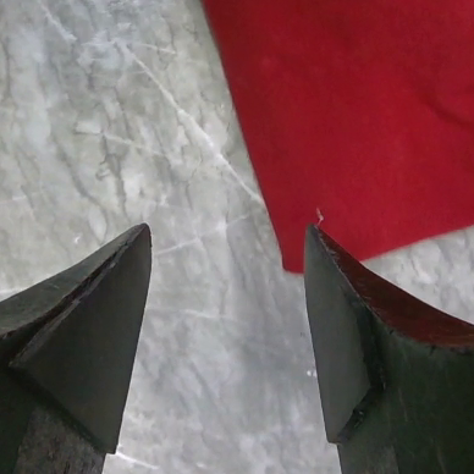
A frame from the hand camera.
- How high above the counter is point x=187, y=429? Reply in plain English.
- It's 0.0 inches up.
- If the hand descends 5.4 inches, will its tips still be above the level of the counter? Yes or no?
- no
